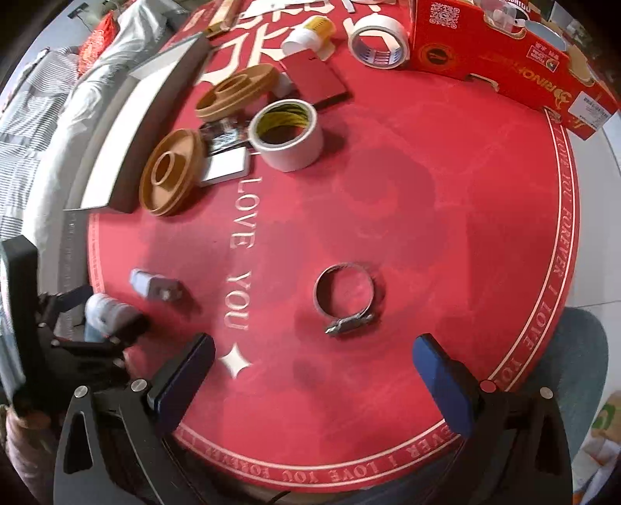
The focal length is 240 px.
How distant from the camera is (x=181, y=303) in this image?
6.80 inches

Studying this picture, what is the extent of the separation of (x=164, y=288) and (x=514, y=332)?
0.845ft

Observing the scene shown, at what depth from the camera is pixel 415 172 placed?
146mm

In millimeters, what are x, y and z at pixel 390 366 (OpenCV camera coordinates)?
(49, 63, 137)

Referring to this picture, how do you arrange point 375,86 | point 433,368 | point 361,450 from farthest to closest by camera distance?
point 375,86 > point 361,450 > point 433,368

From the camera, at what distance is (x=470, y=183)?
0.137 meters

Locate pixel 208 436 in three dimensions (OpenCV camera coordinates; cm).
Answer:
(-9.2, 15.0, 15.6)

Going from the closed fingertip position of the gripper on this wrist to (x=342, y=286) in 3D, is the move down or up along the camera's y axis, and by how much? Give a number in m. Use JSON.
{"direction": "up", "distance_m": 0.024}

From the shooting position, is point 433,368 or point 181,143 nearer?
point 433,368

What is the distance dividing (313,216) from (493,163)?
14.9cm

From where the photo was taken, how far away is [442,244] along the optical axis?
138 millimetres

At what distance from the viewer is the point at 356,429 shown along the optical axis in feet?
0.443

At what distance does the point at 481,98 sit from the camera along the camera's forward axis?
5.46 inches

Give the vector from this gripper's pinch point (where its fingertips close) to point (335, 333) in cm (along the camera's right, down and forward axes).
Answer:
(1.2, 0.3, 0.8)

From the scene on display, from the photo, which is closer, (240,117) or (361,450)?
(361,450)

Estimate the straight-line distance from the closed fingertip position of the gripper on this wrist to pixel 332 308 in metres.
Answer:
0.024

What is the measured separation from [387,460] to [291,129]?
0.870ft

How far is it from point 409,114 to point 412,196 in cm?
7.5

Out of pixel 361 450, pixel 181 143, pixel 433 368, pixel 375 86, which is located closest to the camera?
pixel 433 368

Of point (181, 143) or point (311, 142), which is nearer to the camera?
point (311, 142)

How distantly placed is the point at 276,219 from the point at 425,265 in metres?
0.104

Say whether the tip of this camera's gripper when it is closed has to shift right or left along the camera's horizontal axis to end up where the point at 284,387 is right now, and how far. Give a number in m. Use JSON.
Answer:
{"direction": "left", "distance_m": 0.021}

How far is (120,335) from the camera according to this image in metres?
0.133

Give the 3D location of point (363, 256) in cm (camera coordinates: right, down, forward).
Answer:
(3.1, -0.6, 14.8)

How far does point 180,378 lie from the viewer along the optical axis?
0.076 m

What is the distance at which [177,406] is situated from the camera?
0.070m

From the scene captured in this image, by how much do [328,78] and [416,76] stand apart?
8.4 centimetres
